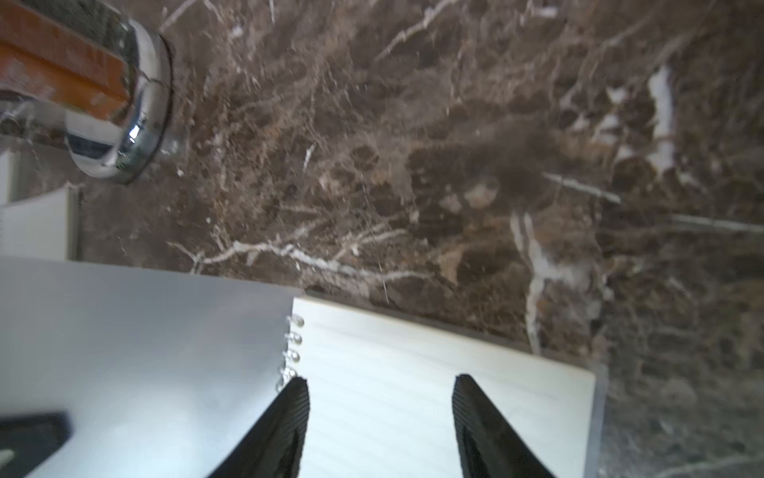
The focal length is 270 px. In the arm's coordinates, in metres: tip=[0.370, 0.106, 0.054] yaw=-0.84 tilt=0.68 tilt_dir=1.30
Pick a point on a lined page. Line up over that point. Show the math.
Lined page: at (380, 365)
Where the gripper would land: (416, 353)
Offset right in the image ≈ -0.020 m
Offset up in the image ≈ -0.009 m
Image right, in the arm's axes = (cos(yaw), sin(yaw)) = (cos(-0.84), sin(-0.84)) = (0.667, -0.745)
Image up, in the arm's axes = (-sin(yaw), cos(yaw)) = (0.745, 0.667)
Move = offset right × image right + offset up × image up = -0.020 × (0.667, -0.745) + (-0.009) × (0.745, 0.667) = (-0.020, 0.009) m
New position = tip + move = (0.370, 0.106) + (-0.020, 0.009) = (0.350, 0.115) m
Distance to move = √((-0.020)² + 0.009²) = 0.022 m
Lined up to begin with (within 0.02 m)? 0.022 ≥ 0.02, so no
